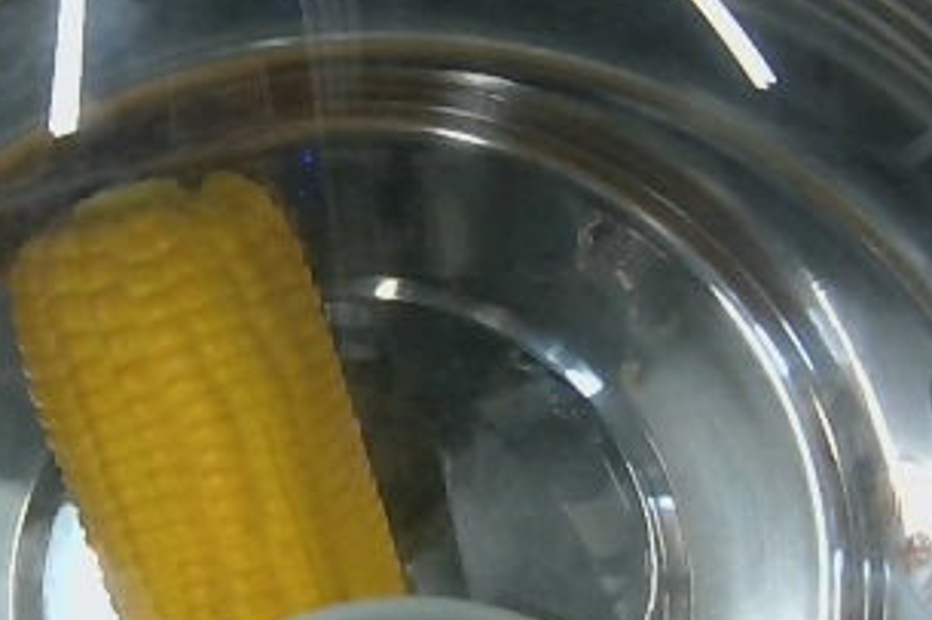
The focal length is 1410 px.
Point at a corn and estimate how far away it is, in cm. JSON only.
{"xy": [181, 358], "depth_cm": 22.3}
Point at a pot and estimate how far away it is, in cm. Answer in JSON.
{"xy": [783, 364], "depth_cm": 24.6}
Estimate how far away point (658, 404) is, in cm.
27.2
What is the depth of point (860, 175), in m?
0.203
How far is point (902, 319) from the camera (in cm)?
21.6
